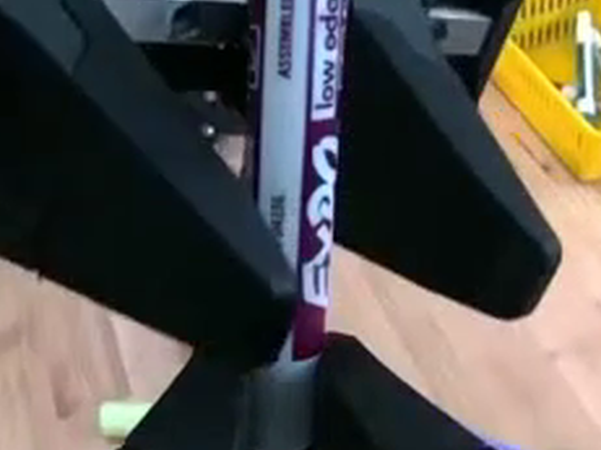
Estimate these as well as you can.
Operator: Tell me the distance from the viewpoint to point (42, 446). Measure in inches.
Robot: Roughly 17.7 in
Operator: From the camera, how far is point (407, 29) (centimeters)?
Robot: Roughly 12.6 cm
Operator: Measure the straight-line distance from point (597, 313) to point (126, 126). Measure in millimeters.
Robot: Roughly 449 mm
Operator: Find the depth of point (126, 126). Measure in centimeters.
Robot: Roughly 8.9 cm
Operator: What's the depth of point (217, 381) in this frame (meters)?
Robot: Roughly 0.090 m
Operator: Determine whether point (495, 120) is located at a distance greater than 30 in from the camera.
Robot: Nope
